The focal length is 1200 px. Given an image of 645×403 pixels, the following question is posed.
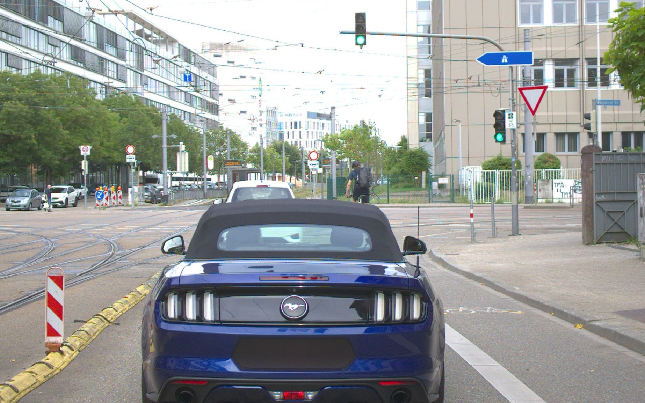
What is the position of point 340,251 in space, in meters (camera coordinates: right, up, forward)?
(0.11, -0.30, 7.20)

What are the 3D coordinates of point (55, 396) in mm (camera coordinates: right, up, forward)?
(-1907, -1381, 8542)

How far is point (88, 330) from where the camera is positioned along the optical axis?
1136 cm

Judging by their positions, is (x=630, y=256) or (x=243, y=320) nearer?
(x=243, y=320)

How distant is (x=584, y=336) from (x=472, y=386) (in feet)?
10.9

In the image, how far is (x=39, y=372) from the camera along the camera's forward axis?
30.5 ft

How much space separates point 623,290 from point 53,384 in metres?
8.62

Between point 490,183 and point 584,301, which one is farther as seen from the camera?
point 490,183

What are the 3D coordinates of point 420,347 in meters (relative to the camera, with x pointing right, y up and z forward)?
(0.54, -0.81, 6.63)

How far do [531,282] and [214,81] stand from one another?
31.7m

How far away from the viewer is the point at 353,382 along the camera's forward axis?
651cm

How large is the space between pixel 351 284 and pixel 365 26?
903 inches

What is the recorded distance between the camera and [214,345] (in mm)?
6565

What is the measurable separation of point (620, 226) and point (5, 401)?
17359mm

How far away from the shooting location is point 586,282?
669 inches

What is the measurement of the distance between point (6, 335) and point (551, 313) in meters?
6.29

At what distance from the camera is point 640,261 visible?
19.4 metres

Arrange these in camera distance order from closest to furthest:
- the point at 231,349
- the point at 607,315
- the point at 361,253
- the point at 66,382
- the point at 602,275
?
1. the point at 231,349
2. the point at 361,253
3. the point at 66,382
4. the point at 607,315
5. the point at 602,275

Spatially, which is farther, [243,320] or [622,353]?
[622,353]

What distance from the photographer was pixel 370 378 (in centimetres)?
652

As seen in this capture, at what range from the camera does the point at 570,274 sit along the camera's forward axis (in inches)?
711

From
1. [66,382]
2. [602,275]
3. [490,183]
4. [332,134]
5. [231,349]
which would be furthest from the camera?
[332,134]

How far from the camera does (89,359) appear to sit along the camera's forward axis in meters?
10.2
